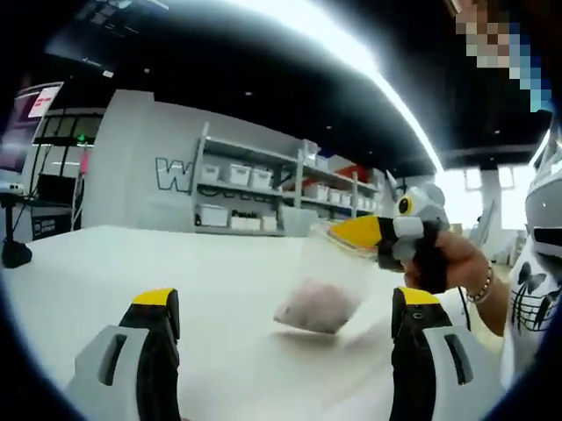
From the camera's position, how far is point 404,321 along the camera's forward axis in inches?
2.54

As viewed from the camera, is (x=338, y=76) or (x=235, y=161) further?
(x=235, y=161)

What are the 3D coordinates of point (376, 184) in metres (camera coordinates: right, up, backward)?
(2.936, 0.861, -5.445)

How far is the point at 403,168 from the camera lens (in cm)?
526.2

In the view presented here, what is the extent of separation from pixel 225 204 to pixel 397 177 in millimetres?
5795

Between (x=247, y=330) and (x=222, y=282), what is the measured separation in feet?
0.545

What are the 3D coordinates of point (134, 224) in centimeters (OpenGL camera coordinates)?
(-250.8, -21.3, -235.7)

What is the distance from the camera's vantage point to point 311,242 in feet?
0.511

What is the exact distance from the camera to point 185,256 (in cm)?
48.0

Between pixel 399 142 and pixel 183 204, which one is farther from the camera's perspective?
pixel 399 142

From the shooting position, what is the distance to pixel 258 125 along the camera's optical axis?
383.9 cm

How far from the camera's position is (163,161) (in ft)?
8.942

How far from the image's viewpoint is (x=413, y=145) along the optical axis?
3936 mm

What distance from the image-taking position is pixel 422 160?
438.3 cm

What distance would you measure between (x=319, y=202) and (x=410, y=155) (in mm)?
3437

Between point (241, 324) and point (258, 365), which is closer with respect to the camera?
point (258, 365)

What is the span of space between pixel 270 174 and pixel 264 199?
2.642 ft
